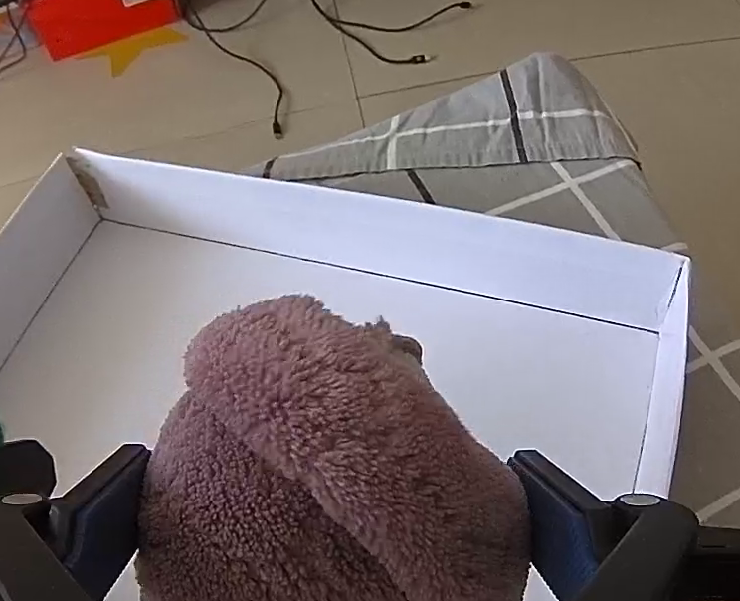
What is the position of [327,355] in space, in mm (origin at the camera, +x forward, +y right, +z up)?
(115, -7, -9)

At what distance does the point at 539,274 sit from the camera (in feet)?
0.963

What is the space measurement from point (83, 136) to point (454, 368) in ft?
2.610

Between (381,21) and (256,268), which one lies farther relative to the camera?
(381,21)

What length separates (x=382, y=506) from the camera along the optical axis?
103 millimetres

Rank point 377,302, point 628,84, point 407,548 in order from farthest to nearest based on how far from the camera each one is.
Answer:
point 628,84
point 377,302
point 407,548

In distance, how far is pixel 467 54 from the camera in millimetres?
905

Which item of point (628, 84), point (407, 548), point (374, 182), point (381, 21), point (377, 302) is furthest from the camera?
point (381, 21)

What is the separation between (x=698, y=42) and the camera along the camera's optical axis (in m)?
0.871

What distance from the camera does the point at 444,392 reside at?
0.958 ft

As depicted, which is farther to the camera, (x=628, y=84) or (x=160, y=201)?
(x=628, y=84)

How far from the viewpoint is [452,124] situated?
389 mm

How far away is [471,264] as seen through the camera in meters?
0.303

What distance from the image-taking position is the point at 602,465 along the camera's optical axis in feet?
0.870

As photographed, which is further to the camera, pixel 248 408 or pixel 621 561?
pixel 248 408

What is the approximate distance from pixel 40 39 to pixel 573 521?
121.6 centimetres

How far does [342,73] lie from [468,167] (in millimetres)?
603

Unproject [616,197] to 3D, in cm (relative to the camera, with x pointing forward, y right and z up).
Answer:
(34.4, 11.9, 5.0)

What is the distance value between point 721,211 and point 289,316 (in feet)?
2.323

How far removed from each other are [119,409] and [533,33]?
79.7 centimetres

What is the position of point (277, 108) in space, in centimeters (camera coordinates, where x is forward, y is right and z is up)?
(89.6, -11.5, 23.8)

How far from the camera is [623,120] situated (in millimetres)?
803

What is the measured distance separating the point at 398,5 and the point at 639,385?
33.04 inches
